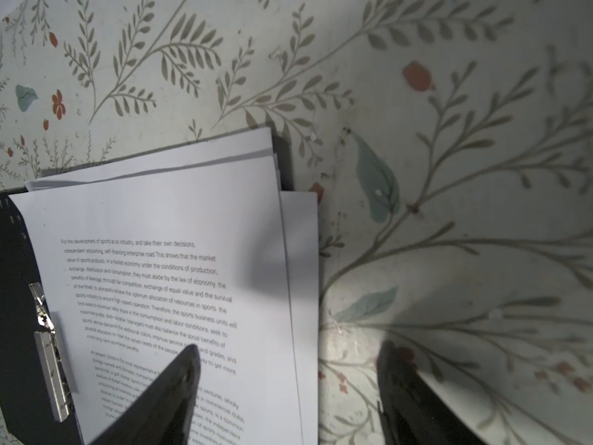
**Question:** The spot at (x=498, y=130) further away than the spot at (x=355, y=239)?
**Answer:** no

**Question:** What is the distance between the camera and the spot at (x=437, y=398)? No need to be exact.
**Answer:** 71 mm

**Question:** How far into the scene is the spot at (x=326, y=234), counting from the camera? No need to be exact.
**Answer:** 101 mm

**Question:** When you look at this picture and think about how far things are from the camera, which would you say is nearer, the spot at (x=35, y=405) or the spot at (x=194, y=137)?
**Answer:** the spot at (x=194, y=137)

